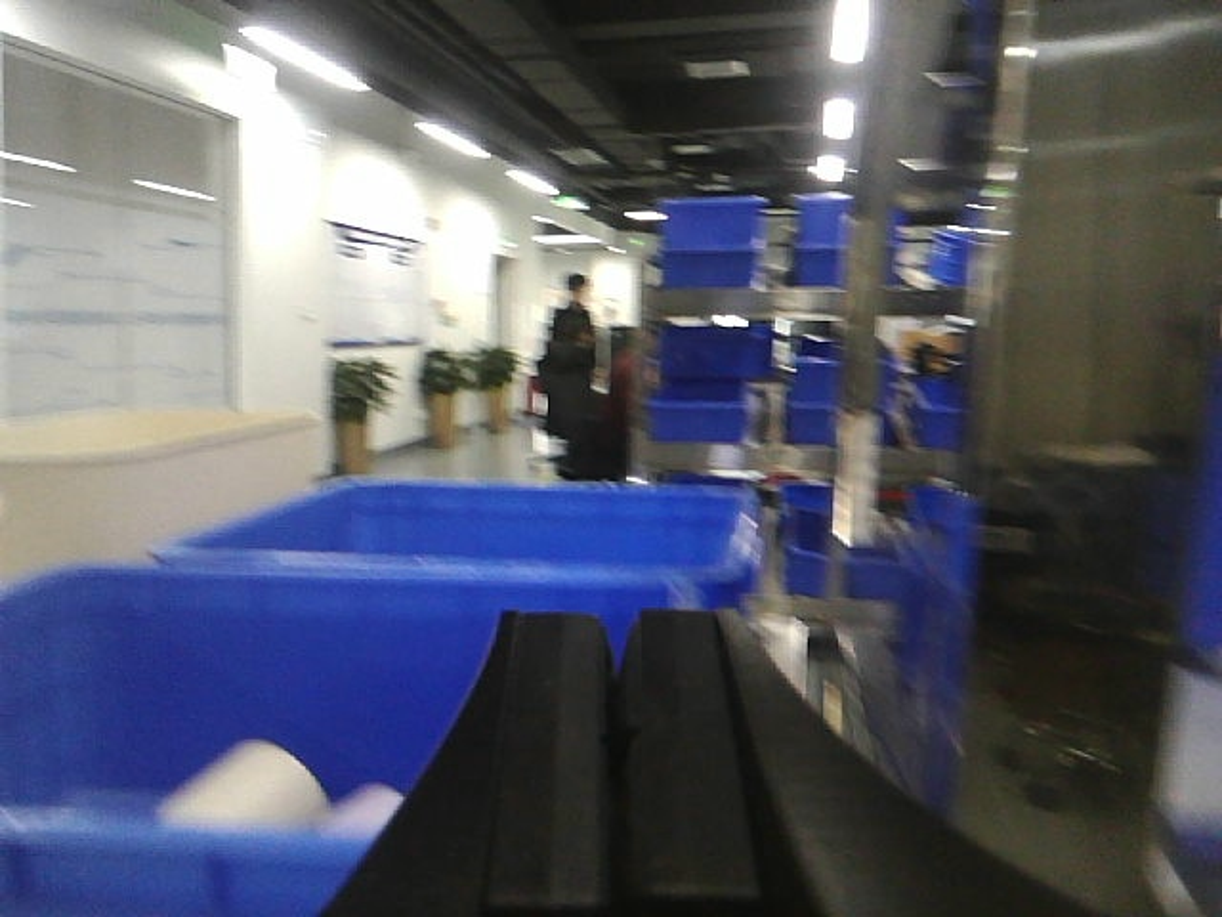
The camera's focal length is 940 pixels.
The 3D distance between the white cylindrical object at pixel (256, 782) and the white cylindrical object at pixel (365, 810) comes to 0.063 m.
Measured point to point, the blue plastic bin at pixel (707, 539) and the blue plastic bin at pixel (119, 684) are 0.504 m apart.
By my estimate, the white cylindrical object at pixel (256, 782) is 0.508 m from the camera.
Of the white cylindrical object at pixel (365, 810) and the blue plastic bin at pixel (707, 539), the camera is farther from the blue plastic bin.
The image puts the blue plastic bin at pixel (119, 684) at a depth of 0.619 m.
